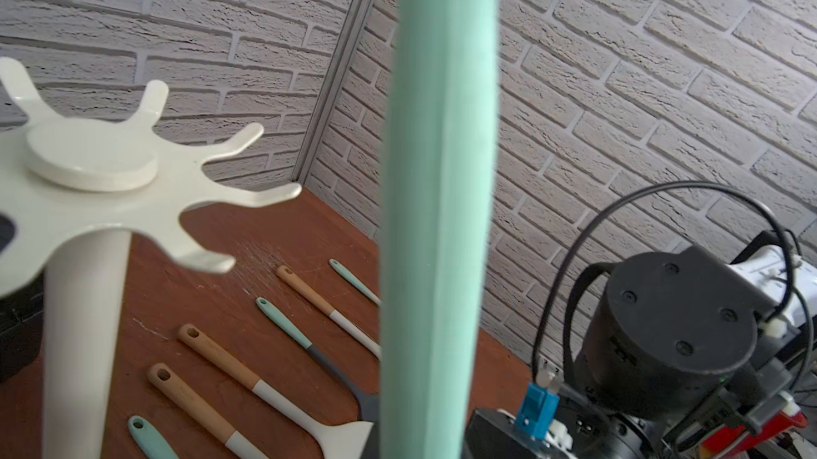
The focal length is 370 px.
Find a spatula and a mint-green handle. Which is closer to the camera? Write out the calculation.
Spatula: at (340, 440), depth: about 47.8 cm
Mint-green handle: at (265, 306), depth: about 58.8 cm
Depths: 47.8 < 58.8
Answer: spatula
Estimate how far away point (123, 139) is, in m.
0.102
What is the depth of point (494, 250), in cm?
82.1
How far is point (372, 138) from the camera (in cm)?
87.2
